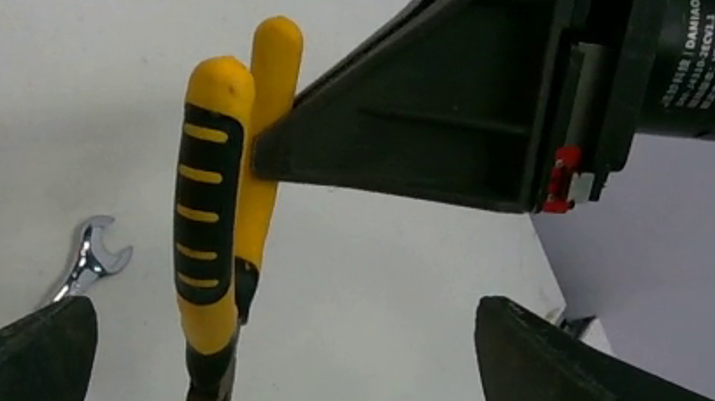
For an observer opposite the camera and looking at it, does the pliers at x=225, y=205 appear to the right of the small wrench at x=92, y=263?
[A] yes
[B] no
B
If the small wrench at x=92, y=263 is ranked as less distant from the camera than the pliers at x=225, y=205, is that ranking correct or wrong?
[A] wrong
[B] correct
A
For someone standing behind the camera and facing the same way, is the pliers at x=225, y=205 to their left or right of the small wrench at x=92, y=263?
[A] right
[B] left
A
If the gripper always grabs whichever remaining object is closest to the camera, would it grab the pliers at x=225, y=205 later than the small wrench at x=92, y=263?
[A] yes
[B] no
B
